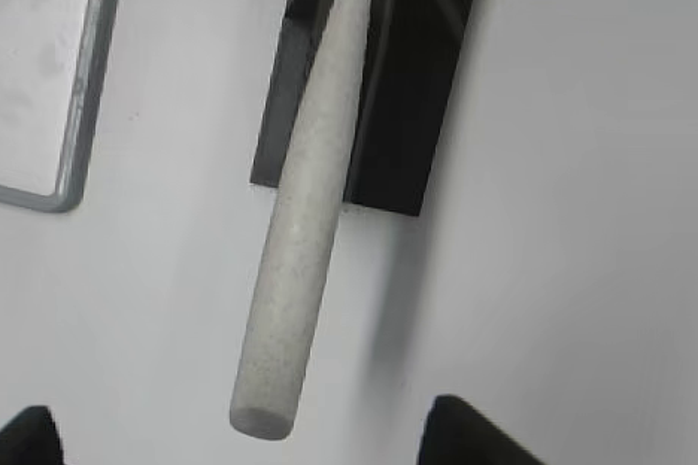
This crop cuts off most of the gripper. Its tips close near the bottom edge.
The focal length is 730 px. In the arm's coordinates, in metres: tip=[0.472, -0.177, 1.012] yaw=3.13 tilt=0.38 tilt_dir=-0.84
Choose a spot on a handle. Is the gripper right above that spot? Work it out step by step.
Handle: at (294, 267)
Going straight down, the gripper lands at: (317, 354)
Offset right in the picture: about -0.005 m
Offset up in the picture: about 0.024 m
Picture right, in the arm's axes = (cos(yaw), sin(yaw)) = (cos(3.13), sin(3.13)) = (-1.000, 0.012)
Picture up, in the arm's axes = (-sin(yaw), cos(yaw)) = (-0.012, -1.000)
Move = offset right * picture right + offset up * picture up = -0.005 * (-1.000, 0.012) + 0.024 * (-0.012, -1.000) = (0.005, -0.024) m
Goal = tip + move = (0.472, -0.177) + (0.005, -0.024) = (0.477, -0.201) m
Length of the move = sqrt(0.005^2 + (-0.024)^2) = 0.025 m
Lined up (within 0.02 m)? 0.025 >= 0.02, so no
